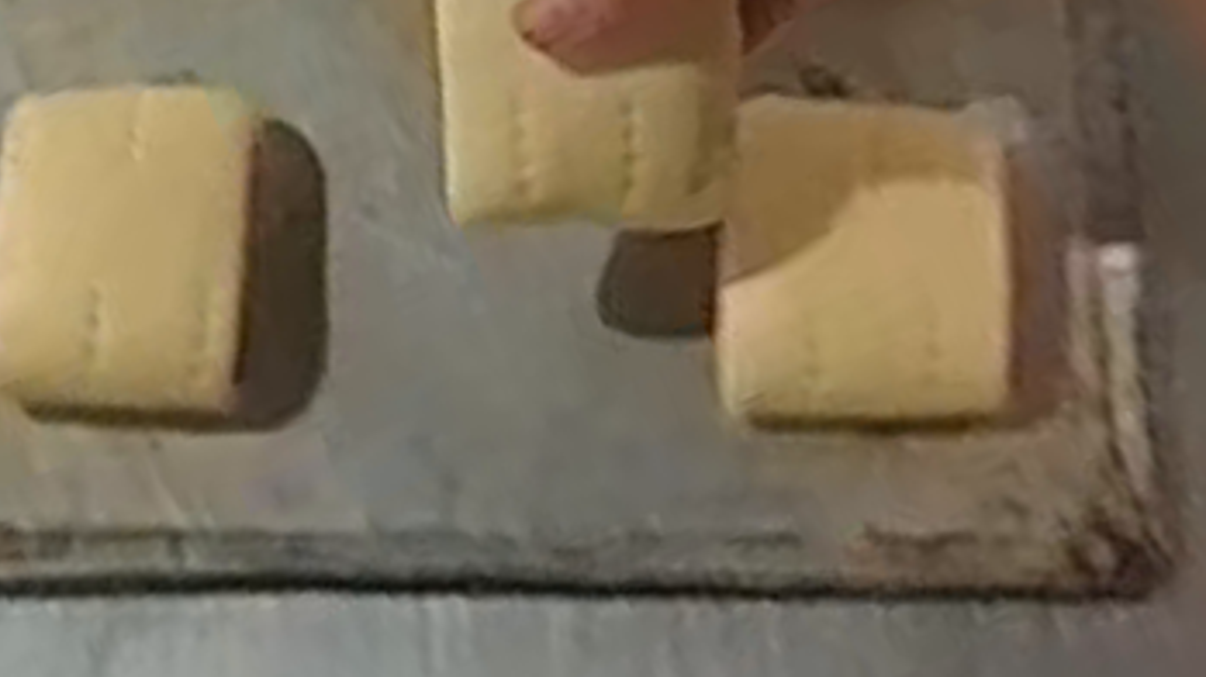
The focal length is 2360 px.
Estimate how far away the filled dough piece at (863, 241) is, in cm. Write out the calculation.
Opposite edges: (863, 102), (863, 428)
True span ≈ 7.9 cm
Apparent span = 428 - 102 = 326 px
Distance from the camera = focal length × true span / apparent span = 2360 × 7.9 / 326 = 57.2 cm
